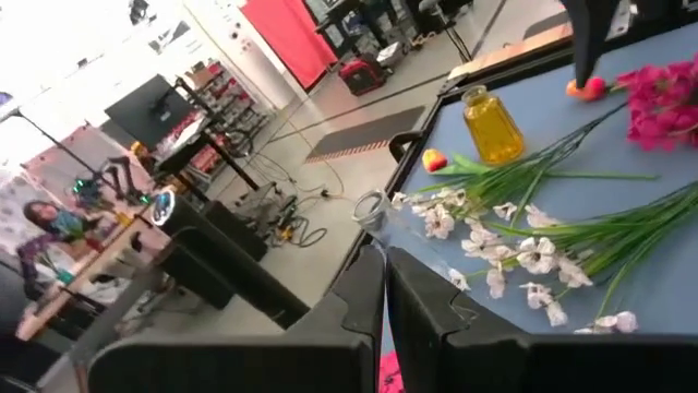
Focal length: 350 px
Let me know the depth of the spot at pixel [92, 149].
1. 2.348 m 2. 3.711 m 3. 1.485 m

2.

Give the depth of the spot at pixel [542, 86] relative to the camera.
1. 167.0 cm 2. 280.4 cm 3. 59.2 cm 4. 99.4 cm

3.

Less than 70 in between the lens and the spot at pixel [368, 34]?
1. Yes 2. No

2.

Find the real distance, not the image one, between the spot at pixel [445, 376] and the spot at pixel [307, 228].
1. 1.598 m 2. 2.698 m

2.

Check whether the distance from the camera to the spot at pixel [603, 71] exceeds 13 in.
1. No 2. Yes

2.

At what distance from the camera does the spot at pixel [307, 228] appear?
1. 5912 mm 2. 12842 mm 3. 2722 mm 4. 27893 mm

3.

